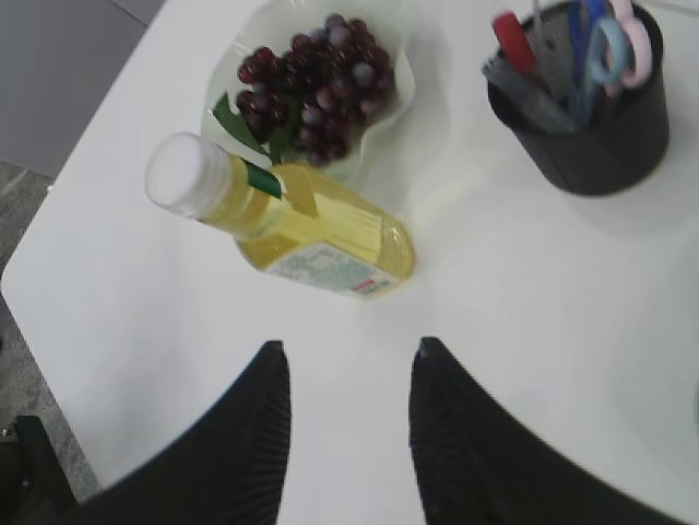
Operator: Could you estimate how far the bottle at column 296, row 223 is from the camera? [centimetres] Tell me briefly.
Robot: The bottle at column 296, row 223 is at a depth of 29.6 cm.
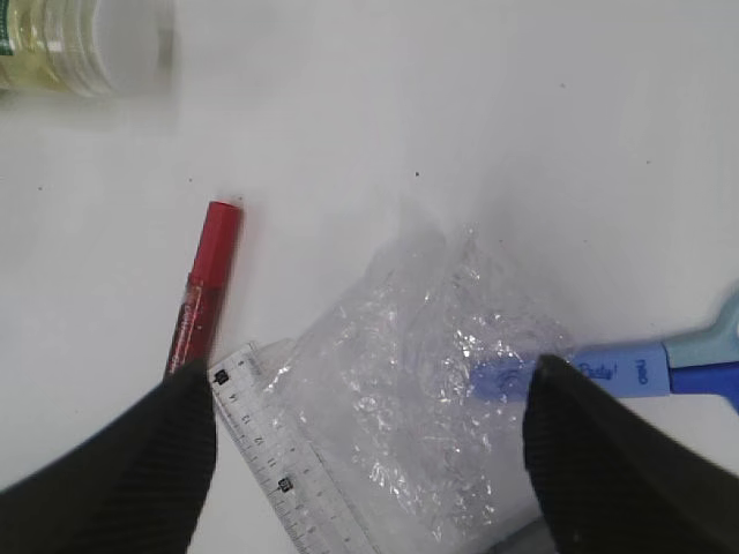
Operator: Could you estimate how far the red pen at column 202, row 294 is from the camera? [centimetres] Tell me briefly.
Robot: The red pen at column 202, row 294 is at a depth of 22.0 cm.
